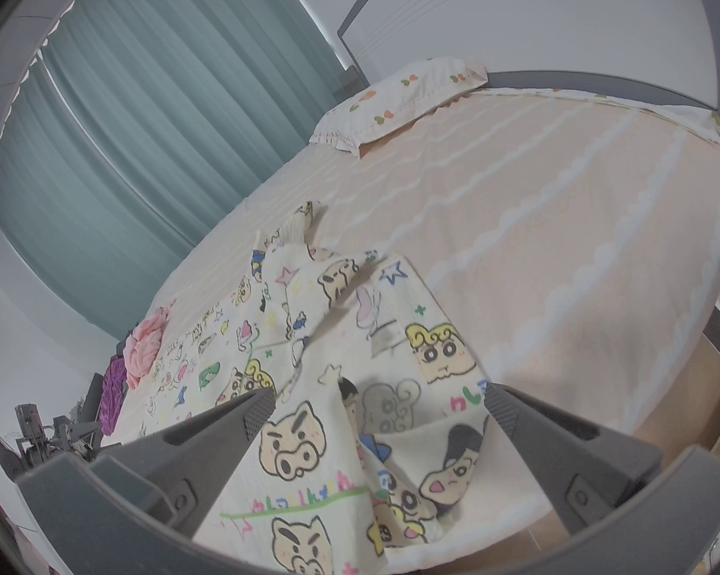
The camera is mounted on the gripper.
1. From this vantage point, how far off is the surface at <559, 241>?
Roughly 5 in.
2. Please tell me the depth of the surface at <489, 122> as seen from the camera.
Roughly 11 in.
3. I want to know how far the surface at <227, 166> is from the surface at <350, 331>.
Roughly 65 in.
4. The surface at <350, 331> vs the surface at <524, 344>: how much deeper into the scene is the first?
Roughly 3 in.
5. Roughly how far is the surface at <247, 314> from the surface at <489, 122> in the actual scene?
Roughly 19 in.
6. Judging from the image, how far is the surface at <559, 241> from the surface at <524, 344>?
Roughly 3 in.
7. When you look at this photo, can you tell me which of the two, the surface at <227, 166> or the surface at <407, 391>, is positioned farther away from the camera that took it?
The surface at <227, 166>.
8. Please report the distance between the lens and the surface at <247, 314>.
Roughly 12 in.
